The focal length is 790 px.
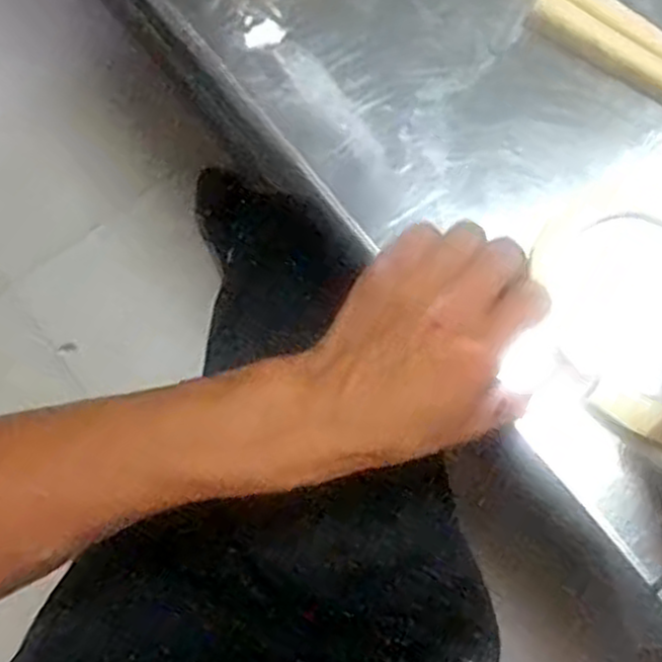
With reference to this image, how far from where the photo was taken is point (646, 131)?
1.426 feet

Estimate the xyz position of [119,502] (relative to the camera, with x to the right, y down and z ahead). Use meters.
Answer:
(-0.092, 0.076, 0.375)

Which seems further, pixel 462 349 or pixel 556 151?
pixel 556 151

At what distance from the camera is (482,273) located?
353mm

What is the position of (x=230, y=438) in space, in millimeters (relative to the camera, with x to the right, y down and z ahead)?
(-44, 48, 369)

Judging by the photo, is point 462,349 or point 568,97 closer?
point 462,349

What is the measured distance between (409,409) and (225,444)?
0.085 m

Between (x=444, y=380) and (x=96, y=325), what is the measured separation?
1128 mm

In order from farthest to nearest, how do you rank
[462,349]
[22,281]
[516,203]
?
[22,281], [516,203], [462,349]

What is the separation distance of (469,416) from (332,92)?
0.208 metres

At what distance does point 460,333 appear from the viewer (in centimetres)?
34.2

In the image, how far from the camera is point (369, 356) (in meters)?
0.353

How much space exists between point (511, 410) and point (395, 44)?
22.7cm

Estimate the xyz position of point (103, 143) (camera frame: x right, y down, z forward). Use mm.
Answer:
(-377, -320, 1406)

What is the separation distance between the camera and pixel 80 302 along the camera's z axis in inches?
53.58

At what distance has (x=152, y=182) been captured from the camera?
1342 mm

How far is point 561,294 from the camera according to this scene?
0.421 metres

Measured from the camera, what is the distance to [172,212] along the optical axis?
1.363 meters

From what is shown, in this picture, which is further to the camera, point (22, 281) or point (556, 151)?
point (22, 281)

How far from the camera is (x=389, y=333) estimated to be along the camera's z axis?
1.145 feet

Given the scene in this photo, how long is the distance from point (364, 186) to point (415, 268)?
4.06 inches

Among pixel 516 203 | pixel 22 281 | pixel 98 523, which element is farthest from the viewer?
pixel 22 281

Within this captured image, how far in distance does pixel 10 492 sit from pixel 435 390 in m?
0.189
